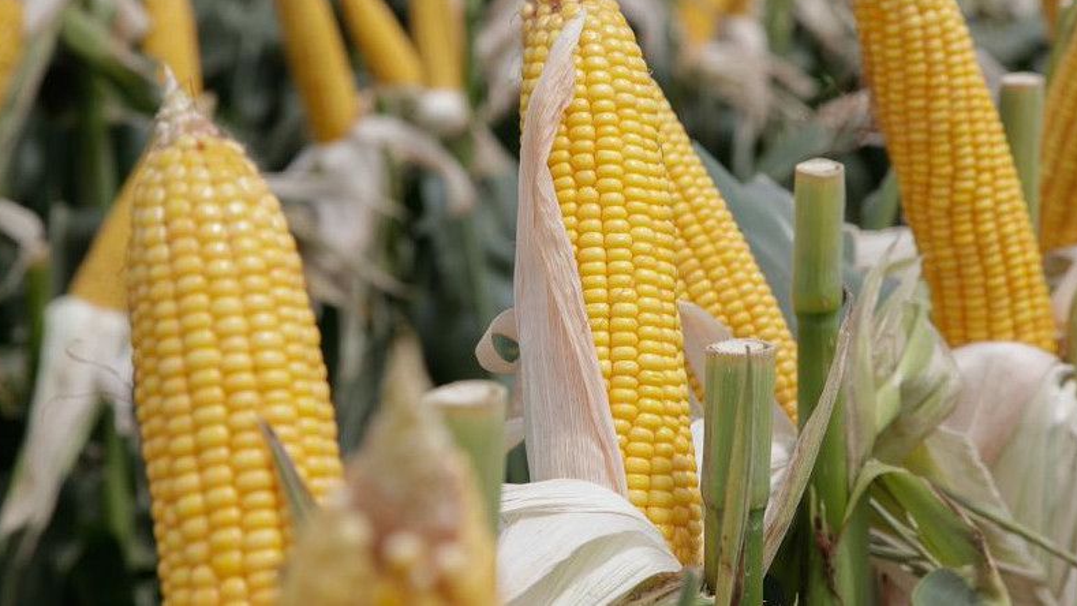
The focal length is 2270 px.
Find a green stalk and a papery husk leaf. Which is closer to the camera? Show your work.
Green stalk: at (1025, 131), depth ≈ 91.7 cm
Papery husk leaf: at (556, 306), depth ≈ 67.3 cm
Compare the depths: 67.3 < 91.7
Closer: papery husk leaf
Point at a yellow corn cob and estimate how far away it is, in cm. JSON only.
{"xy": [620, 243], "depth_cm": 68.0}
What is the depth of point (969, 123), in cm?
85.7
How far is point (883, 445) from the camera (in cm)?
77.6
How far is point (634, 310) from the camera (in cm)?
67.8
